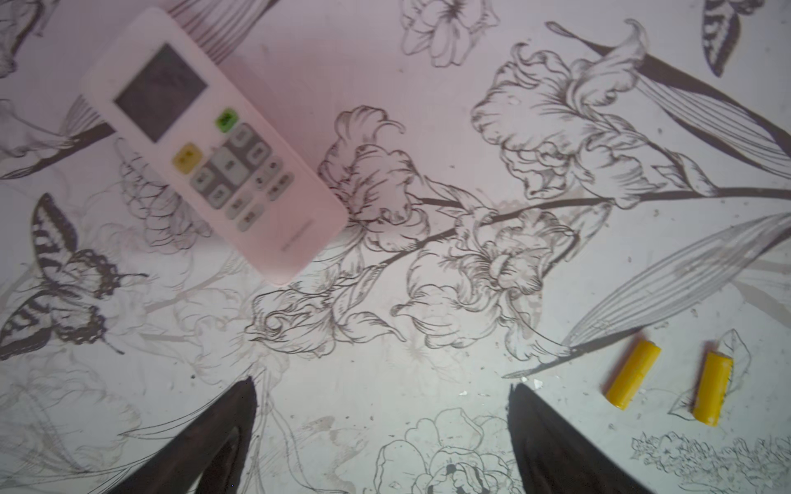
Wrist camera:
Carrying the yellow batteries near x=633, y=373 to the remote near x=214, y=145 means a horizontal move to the left in the frame.
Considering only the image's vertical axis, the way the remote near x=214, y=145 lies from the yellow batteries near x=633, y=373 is up.
